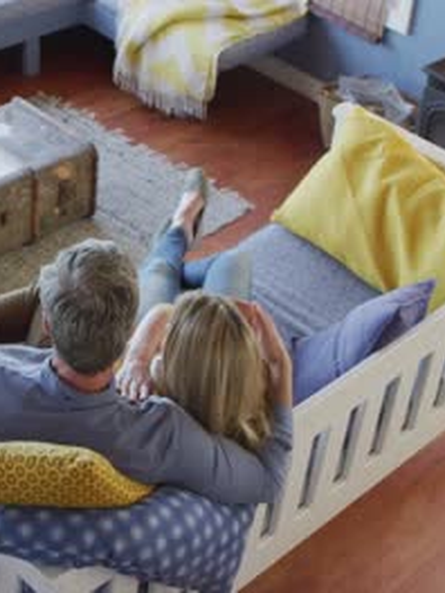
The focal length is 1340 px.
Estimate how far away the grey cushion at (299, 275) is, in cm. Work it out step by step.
Endpoints: (260, 227), (337, 321)
Real span ≈ 29.2 cm
Span in pixels = √((337 − 260)² + (321 − 227)²) = 122 px
Distance = focal length × real span ÷ span in pixels = 1340 × 29.2 ÷ 122 = 320.7 cm
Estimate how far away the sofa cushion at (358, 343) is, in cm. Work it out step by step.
Endpoints: (293, 374), (434, 280)
Real span ≈ 34.3 cm
Span in pixels = √((434 − 293)² + (374 − 280)²) = 169 px
Distance = focal length × real span ÷ span in pixels = 1340 × 34.3 ÷ 169 = 272.0 cm
